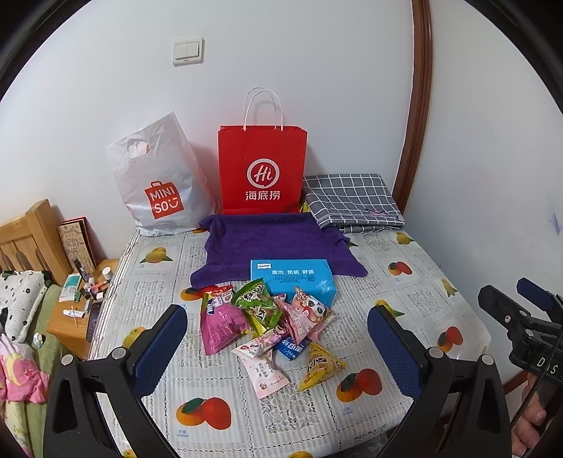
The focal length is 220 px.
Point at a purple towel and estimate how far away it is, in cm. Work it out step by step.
Pixel: (239, 239)
Edges: (207, 251), (348, 241)
Size in pixels = sqrt((348 - 207)^2 + (251 - 241)^2) = 141 px
True size: about 34.6 cm
Distance from the camera = focal length * true size / size in pixels = 220 * 34.6 / 141 = 54.0 cm
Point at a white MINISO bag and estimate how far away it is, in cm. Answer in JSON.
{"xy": [165, 191], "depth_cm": 48.3}
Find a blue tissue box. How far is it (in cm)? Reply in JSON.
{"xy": [282, 276], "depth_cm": 39.1}
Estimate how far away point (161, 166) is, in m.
0.426
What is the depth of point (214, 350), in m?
0.312
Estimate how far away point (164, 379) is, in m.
0.261
